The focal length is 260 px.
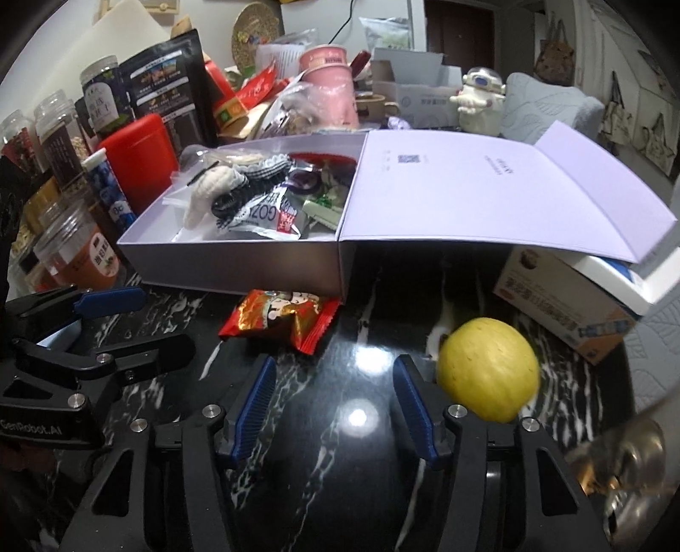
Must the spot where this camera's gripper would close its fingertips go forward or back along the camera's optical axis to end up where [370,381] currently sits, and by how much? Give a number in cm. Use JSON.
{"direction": "forward", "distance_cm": 2.3}

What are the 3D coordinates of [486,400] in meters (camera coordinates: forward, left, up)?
(0.095, -0.068, -0.049)

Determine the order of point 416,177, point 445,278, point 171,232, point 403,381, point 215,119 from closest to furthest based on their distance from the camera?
point 403,381 < point 416,177 < point 445,278 < point 171,232 < point 215,119

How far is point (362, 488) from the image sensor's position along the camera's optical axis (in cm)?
11.0

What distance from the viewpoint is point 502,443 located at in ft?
0.20

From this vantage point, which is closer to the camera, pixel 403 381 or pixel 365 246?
pixel 403 381

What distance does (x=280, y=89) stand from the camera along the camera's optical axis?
0.35 metres

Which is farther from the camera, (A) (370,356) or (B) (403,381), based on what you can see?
(A) (370,356)

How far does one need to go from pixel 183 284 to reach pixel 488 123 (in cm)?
59.8

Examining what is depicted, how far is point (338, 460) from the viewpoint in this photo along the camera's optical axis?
0.12 meters

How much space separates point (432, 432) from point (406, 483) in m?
0.07

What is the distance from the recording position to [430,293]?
0.622 feet

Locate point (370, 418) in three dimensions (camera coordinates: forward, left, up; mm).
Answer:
(137, -21, -74)

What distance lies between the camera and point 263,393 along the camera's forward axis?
0.323 feet

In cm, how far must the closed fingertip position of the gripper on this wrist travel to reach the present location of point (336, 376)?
3.2

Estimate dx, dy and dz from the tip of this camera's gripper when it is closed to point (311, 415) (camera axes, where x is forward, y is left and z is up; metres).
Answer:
(0.011, 0.014, -0.037)

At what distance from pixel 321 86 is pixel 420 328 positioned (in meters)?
0.34

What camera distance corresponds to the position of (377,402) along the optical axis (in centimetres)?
14.2

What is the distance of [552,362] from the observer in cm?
13.7

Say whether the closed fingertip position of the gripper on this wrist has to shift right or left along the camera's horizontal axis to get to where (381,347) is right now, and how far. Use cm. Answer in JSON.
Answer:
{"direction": "right", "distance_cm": 3.0}

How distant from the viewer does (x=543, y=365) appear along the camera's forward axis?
0.14 metres

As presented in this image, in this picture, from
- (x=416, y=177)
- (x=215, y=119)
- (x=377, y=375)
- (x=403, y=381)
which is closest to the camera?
(x=403, y=381)

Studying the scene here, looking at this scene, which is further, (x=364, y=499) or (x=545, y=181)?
(x=545, y=181)

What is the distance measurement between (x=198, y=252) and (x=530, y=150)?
362 millimetres

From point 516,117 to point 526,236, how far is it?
65.0 cm

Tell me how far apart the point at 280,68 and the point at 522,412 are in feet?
2.02

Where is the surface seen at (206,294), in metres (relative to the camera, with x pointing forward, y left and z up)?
(0.211, 0.112, -0.004)
